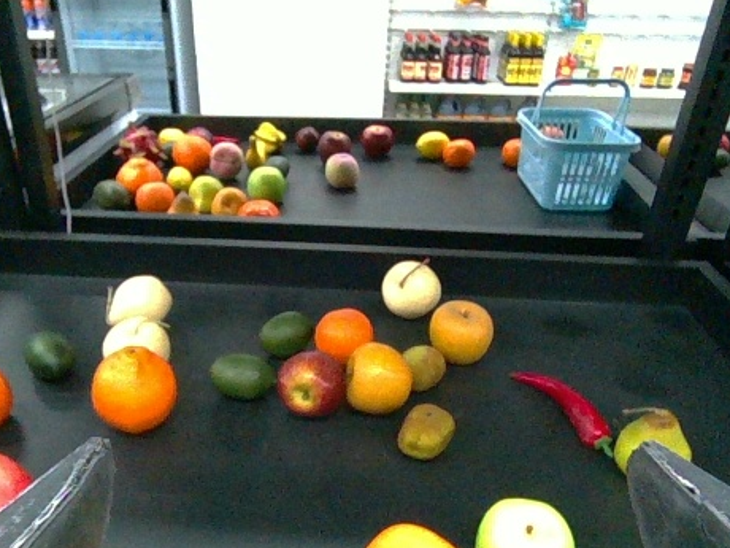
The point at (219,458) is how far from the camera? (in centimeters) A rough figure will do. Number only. 69
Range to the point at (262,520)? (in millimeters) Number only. 612
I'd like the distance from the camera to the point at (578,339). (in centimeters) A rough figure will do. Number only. 96
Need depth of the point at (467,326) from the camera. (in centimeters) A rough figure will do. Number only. 87
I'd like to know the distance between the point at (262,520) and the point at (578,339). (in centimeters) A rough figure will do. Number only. 56
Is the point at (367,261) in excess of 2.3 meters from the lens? no
